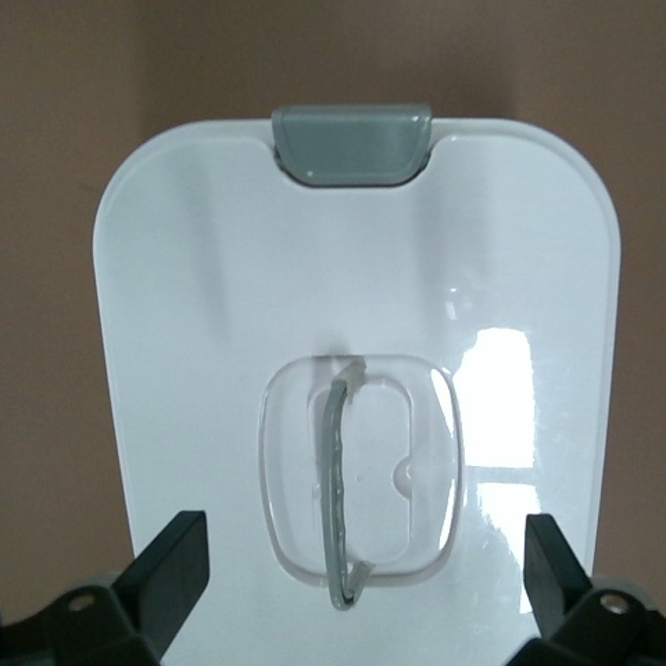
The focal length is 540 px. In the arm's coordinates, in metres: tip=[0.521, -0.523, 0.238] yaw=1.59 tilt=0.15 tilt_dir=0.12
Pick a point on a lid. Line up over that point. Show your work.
Lid: at (360, 371)
Spot straight below the gripper: (374, 425)
Error right in the picture ≈ -0.006 m
Error up in the picture ≈ 0.027 m
Picture right, in the arm's axes = (cos(yaw), sin(yaw)) = (cos(1.59), sin(1.59)) = (-0.019, 1.000)
Picture up, in the arm's axes = (-sin(yaw), cos(yaw)) = (-1.000, -0.019)
Move = error right × picture right + error up × picture up = -0.006 × (-0.019, 1.000) + 0.027 × (-1.000, -0.019) = (-0.027, -0.007) m
New position = tip + move = (0.521, -0.523) + (-0.027, -0.007) = (0.494, -0.530) m
Distance to move = √((-0.027)² + (-0.007)²) = 0.028 m
Lined up before moving (within 0.02 m)? 0.028 ≥ 0.02, so no
